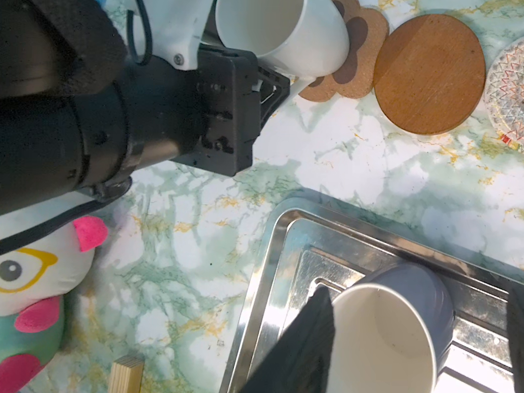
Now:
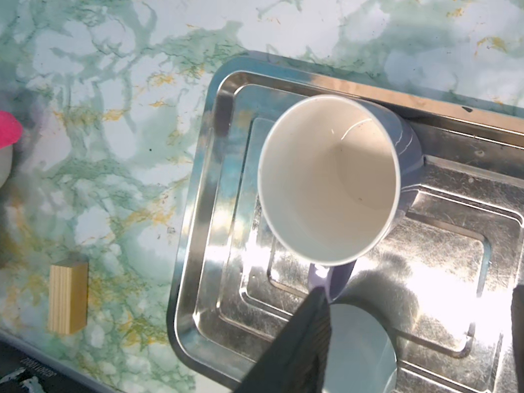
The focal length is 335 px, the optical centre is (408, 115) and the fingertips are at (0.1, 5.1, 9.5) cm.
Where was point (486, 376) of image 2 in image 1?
out of view
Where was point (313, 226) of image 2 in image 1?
[352, 375]
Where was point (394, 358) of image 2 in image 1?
out of view
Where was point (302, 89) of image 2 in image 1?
[347, 231]
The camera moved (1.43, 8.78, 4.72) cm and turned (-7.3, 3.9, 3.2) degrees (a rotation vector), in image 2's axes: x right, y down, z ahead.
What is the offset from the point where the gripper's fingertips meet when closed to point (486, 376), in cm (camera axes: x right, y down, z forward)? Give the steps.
Match in image 1: out of view, so can't triangulate
Estimated depth ~ 24.4 cm
Right of the camera ~ 5.7 cm
Down from the camera ~ 17.8 cm
From the fingertips = (right, down, depth) - fingertips = (5.7, 17.8, 24.4) - (0.1, 5.1, 9.5) = (5.6, 12.7, 14.9) cm
Between the fingers? no
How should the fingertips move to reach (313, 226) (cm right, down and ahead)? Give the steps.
Match in image 1: (352, 375)
Lens distortion: small, but non-square pixels can throw off triangulation
Estimated depth ~ 21.0 cm
Right of the camera ~ -6.0 cm
Down from the camera ~ 6.5 cm
From the fingertips = (right, down, depth) - fingertips = (-6.0, 6.5, 21.0) - (0.1, 5.1, 9.5) = (-6.1, 1.4, 11.5) cm
Between the fingers? no
